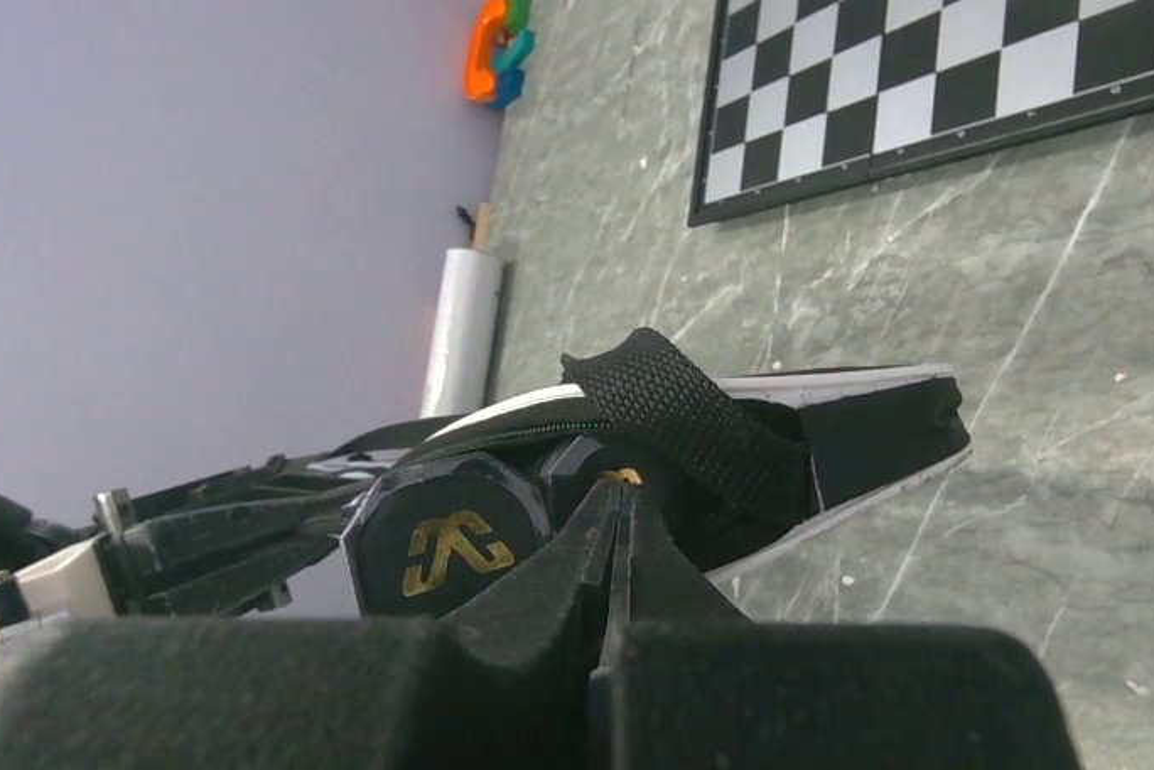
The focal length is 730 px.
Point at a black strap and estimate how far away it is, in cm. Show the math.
Pixel: (650, 389)
Edges: (668, 458), (720, 390)
Size in the image = √((720 − 668)² + (458 − 390)²) = 86 px
Physical size ≈ 1.8 cm
Distance = focal length × physical size / size in the image = 730 × 1.8 / 86 = 15.3 cm
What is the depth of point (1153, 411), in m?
0.301
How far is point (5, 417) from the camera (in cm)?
67.1
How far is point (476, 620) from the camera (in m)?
0.078
